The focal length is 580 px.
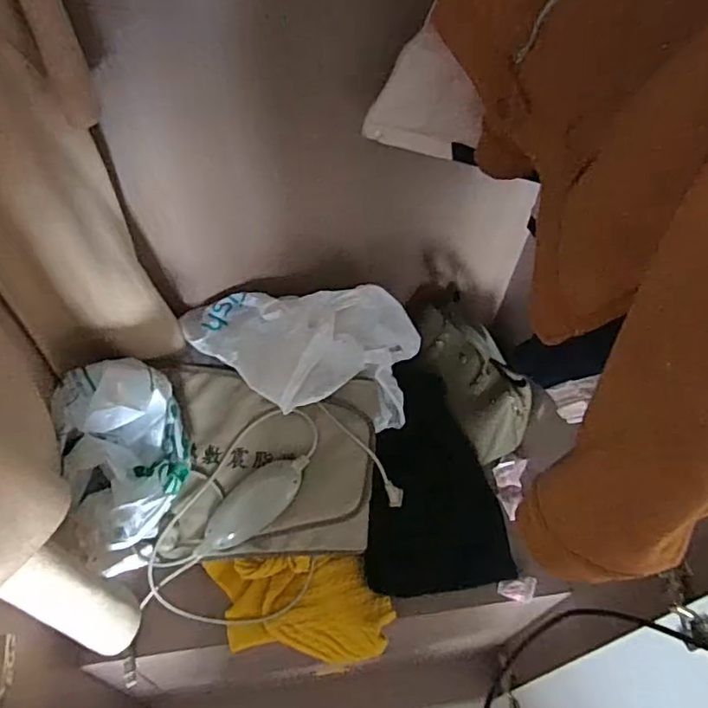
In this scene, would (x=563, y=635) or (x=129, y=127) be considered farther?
(x=563, y=635)

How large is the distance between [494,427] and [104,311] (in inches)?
23.63

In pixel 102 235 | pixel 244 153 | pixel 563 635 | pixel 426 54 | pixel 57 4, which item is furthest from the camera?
pixel 563 635

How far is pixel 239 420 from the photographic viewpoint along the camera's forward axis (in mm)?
835

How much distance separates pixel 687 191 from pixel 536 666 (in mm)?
1014

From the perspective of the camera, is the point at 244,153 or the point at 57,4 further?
the point at 244,153

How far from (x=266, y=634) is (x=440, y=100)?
0.714 metres

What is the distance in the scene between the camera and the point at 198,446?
828 mm

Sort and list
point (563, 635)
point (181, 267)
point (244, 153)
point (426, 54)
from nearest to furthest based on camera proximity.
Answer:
1. point (426, 54)
2. point (244, 153)
3. point (181, 267)
4. point (563, 635)

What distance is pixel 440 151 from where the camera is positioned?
703 millimetres

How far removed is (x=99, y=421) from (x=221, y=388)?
0.660ft

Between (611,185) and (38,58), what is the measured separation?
1.630 ft

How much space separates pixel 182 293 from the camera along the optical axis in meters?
0.893

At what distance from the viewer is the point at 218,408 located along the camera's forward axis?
2.761 feet

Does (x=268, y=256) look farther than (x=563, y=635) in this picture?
No

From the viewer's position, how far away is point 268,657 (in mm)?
1037

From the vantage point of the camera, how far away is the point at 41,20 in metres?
0.506

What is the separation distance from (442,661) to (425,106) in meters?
0.932

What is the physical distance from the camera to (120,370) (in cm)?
71.9

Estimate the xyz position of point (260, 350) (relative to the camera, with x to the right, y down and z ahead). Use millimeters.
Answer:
(-134, -6, 830)

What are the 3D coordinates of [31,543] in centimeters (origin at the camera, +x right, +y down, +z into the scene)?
(-19.4, 11.4, 34.9)

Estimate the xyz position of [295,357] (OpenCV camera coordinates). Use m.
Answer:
(-0.079, 0.005, 0.784)

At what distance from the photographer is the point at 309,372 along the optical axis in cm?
77.0
